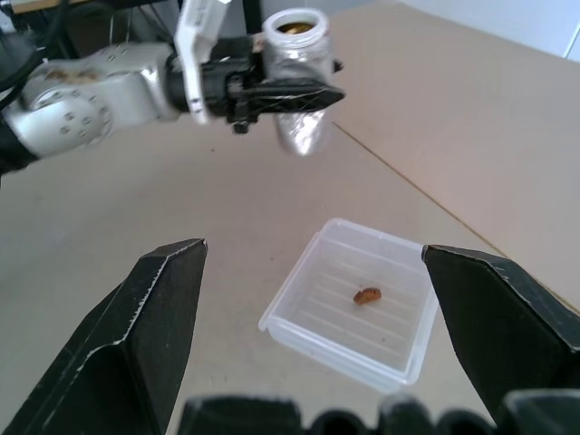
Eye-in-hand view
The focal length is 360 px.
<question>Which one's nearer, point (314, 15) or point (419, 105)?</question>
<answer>Point (314, 15) is the nearer one.</answer>
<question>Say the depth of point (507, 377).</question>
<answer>The camera is 7.0 cm from point (507, 377).</answer>
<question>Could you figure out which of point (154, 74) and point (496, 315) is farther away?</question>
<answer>Point (154, 74) sits farther back.</answer>
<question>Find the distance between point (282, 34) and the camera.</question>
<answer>I'd estimate 25.9 cm.</answer>
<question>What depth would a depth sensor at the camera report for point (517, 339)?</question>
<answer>Looks like 6.7 cm.</answer>
